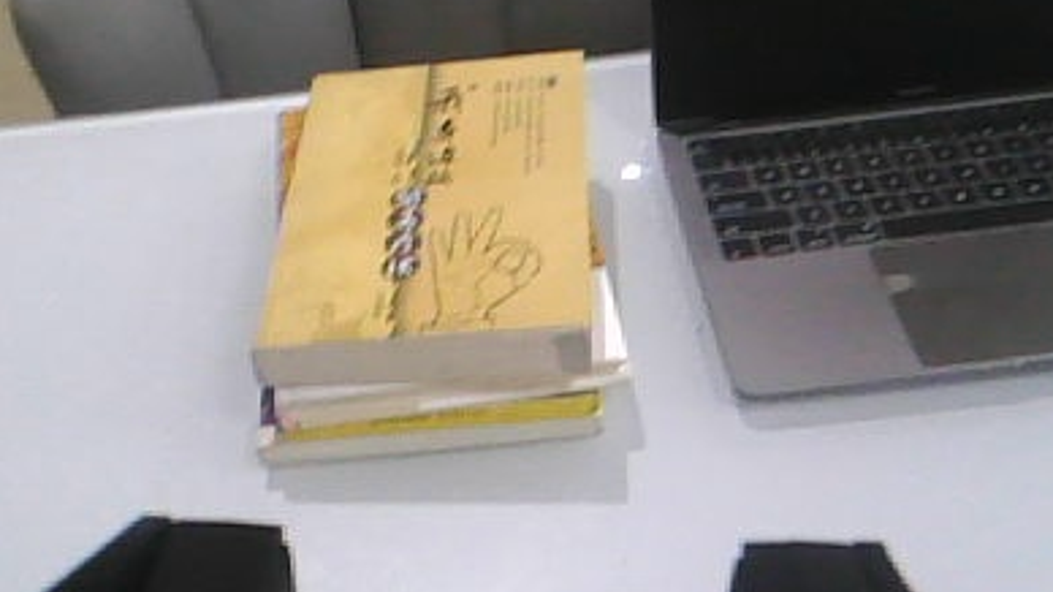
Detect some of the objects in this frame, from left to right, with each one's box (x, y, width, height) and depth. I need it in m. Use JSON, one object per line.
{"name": "yellow book", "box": [252, 52, 342, 334], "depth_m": 0.611}
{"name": "yellow book", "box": [258, 391, 344, 73], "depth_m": 0.584}

